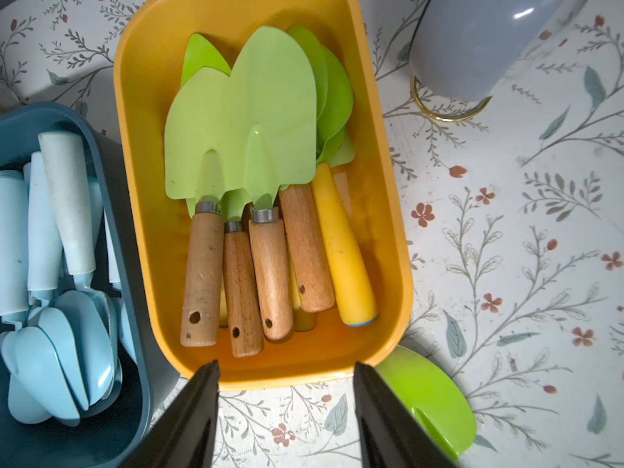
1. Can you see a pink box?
No.
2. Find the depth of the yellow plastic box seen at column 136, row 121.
Approx. 6.7 inches.
